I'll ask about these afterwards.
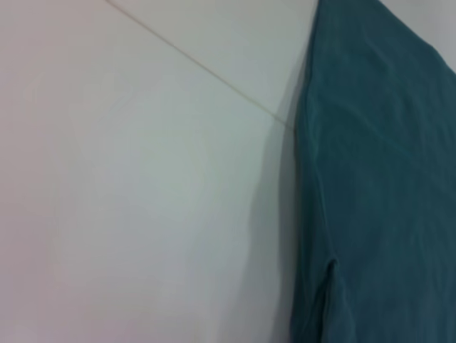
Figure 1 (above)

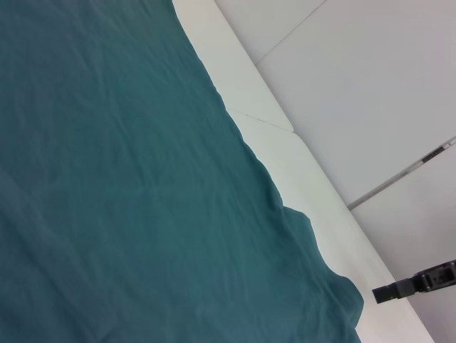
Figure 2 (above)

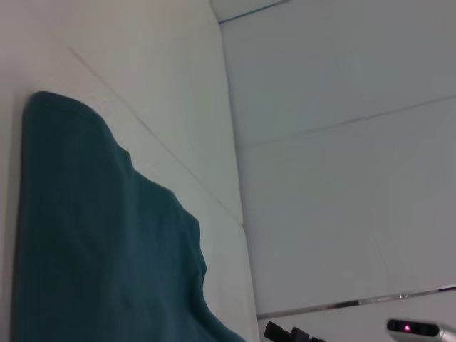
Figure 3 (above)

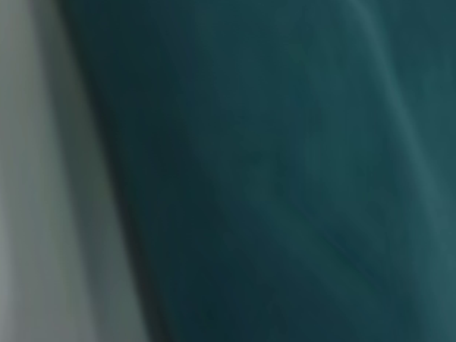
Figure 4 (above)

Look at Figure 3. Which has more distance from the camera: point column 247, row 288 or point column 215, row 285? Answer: Point column 247, row 288.
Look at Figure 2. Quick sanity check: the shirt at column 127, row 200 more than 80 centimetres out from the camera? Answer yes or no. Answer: No.
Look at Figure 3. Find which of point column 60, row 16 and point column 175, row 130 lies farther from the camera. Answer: Point column 175, row 130.
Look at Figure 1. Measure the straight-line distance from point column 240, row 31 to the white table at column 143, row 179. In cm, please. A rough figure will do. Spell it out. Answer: Seventeen centimetres.
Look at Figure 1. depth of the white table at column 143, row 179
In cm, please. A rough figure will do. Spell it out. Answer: Twenty-three centimetres.
